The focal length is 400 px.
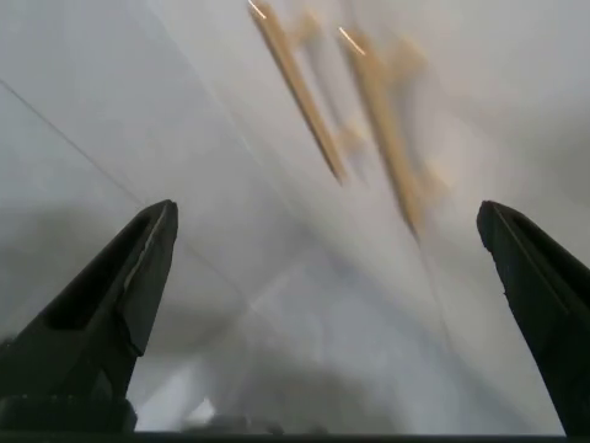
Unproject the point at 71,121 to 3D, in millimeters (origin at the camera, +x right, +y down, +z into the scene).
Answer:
(-321, -145, 582)

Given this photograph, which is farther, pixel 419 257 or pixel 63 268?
pixel 63 268

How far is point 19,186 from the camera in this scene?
1.936 ft

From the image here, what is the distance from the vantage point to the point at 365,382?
30.56 inches

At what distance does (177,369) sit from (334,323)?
41.3 cm

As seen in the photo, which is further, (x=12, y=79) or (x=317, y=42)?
(x=12, y=79)

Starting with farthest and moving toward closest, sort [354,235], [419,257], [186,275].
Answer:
1. [186,275]
2. [354,235]
3. [419,257]

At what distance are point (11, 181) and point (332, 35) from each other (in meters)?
0.556

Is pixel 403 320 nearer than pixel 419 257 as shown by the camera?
No

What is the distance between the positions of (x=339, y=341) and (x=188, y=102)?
0.551m

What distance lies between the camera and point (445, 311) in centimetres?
51.6

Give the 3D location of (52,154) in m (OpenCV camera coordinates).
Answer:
(-0.355, -0.098, 0.592)

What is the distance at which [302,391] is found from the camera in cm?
82.2

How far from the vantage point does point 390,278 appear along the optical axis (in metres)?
0.638

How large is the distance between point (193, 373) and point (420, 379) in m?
0.539

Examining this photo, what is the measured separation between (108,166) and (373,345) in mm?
589

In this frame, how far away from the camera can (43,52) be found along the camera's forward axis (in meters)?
0.525

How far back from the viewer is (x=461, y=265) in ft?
1.135

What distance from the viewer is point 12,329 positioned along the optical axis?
70.3cm

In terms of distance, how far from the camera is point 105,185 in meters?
0.656

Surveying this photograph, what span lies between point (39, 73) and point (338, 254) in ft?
2.204

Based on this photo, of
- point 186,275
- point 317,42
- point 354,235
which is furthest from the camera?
point 186,275

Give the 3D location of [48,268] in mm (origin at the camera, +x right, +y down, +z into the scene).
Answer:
(-414, 80, 681)
